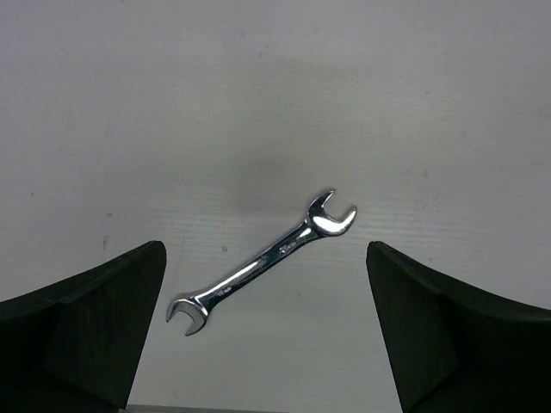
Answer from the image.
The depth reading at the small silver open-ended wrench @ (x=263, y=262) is 258 millimetres.
